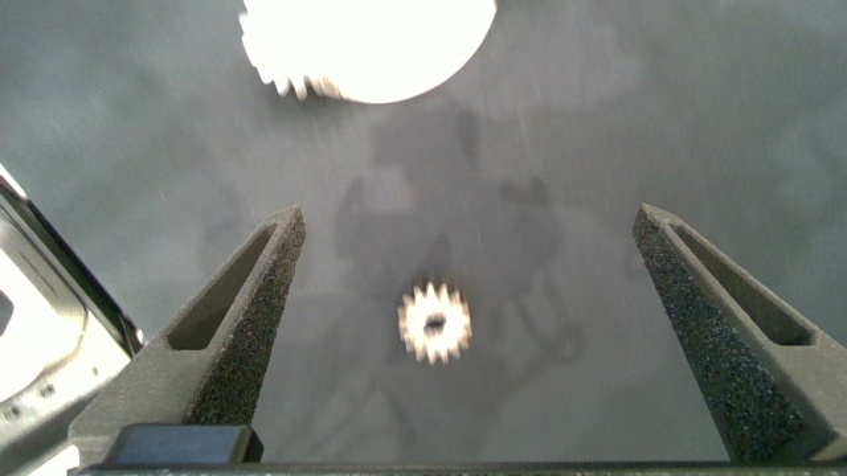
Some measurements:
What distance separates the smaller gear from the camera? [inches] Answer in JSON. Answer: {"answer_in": 9.8}
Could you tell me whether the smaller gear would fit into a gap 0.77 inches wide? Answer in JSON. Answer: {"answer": false}
